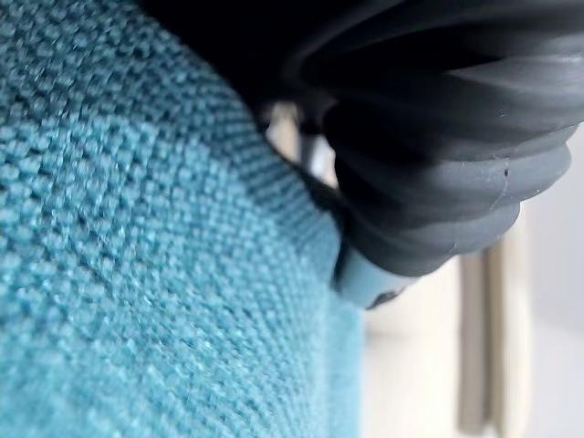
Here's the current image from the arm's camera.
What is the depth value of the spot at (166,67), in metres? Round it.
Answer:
I'd estimate 0.06 metres.
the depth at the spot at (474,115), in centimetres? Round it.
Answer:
Somewhere near 6 centimetres.
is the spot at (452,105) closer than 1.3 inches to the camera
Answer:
No
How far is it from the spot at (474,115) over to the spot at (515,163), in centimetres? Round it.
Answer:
2 centimetres or so.
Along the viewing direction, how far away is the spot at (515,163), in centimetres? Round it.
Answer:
It's roughly 7 centimetres from the lens.
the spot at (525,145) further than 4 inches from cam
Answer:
No
